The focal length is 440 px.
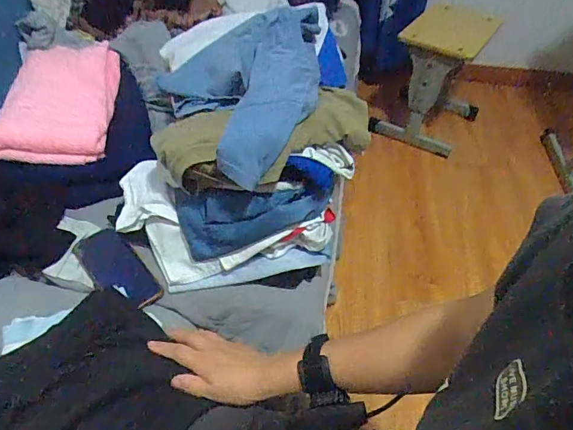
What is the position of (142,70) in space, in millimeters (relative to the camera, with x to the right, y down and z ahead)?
(-288, -289, 877)

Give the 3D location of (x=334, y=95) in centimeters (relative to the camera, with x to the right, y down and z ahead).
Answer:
(7.0, -17.2, 63.4)

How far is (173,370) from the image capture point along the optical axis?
0.55m

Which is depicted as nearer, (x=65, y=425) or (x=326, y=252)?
(x=65, y=425)

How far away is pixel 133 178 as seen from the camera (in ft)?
2.28

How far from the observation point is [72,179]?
738mm

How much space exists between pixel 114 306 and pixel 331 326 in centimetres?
66.9

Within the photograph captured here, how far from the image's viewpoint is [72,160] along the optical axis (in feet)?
2.39

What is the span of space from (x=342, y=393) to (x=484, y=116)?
59.06 inches

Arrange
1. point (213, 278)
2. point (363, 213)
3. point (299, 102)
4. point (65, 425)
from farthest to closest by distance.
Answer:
point (363, 213) > point (213, 278) > point (299, 102) > point (65, 425)

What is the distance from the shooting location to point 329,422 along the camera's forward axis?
46.8 cm

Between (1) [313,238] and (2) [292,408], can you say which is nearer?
(2) [292,408]

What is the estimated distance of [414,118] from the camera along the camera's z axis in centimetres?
156.3

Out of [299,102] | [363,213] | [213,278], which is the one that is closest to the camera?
[299,102]

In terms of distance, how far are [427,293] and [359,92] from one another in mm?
943

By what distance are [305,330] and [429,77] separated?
42.83 inches

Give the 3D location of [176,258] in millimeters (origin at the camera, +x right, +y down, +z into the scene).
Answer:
(-161, 64, 641)

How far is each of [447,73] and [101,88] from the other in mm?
1134

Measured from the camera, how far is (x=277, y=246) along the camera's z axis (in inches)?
24.72

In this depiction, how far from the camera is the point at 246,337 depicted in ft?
2.20

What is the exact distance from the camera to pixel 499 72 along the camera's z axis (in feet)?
5.32

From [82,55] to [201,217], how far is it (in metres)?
0.46

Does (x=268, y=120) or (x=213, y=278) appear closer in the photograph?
(x=268, y=120)
